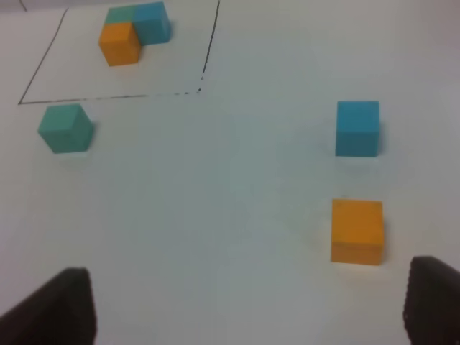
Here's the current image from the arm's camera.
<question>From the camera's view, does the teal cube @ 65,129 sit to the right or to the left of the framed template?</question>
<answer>Left.</answer>
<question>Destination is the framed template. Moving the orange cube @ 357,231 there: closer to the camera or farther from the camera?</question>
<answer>Farther.</answer>
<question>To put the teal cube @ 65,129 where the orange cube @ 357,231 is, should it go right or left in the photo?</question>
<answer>Right.</answer>
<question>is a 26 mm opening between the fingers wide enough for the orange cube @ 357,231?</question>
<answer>No.</answer>
